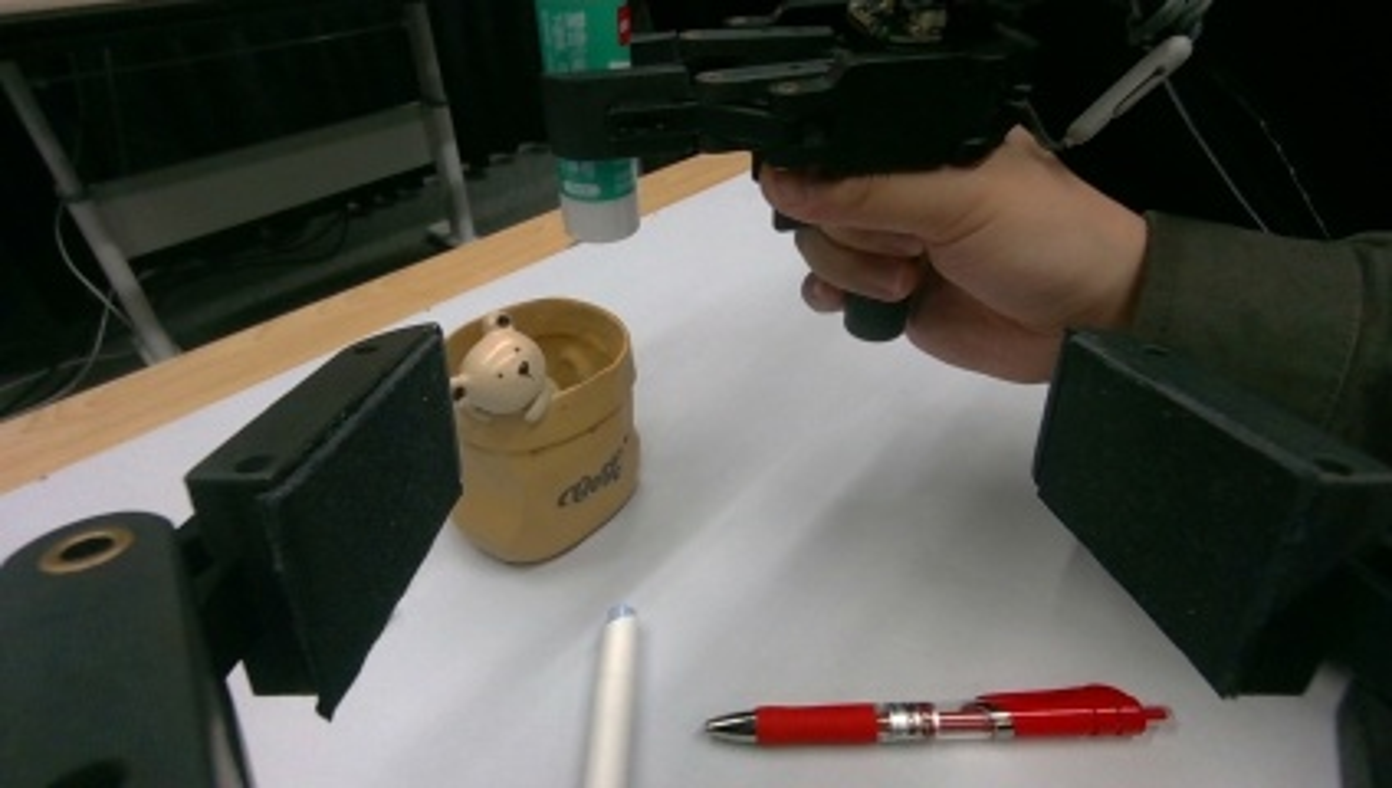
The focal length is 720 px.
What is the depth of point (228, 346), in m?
0.45
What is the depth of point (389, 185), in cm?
222.8
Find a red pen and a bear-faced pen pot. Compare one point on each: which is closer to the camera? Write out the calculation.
Red pen: at (1094, 710), depth ~ 22.5 cm
Bear-faced pen pot: at (549, 454), depth ~ 25.7 cm
Comparison: 22.5 < 25.7
Answer: red pen
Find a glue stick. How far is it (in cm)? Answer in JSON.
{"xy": [602, 178], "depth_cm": 21.4}
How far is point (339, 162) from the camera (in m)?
1.68
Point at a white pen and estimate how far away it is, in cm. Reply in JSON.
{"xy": [615, 678], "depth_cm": 24.1}
